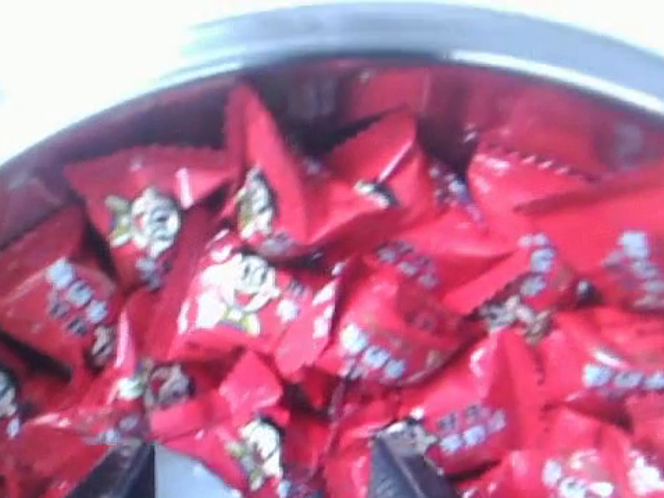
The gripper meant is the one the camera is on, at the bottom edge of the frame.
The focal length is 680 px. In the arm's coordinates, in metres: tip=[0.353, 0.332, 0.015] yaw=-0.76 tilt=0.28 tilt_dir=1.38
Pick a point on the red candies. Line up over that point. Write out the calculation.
Red candies: pixel (239, 280)
Going straight down, the gripper lands at: (266, 476)
Error right in the image ≈ -0.006 m
Error up in the image ≈ 0.036 m
Image right, in the arm's axes = (cos(yaw), sin(yaw)) = (cos(-0.76), sin(-0.76)) = (0.725, -0.689)
Image up, in the arm's axes = (-sin(yaw), cos(yaw)) = (0.689, 0.725)
Move = error right · image right + error up · image up = -0.006 · (0.725, -0.689) + 0.036 · (0.689, 0.725) = (0.020, 0.030) m
Target = tip + move = (0.353, 0.332) + (0.020, 0.030) = (0.373, 0.362) m
Distance to move = √(0.020² + 0.030²) = 0.036 m
Lined up before the move (within 0.02 m)? 0.036 ≥ 0.02, so no
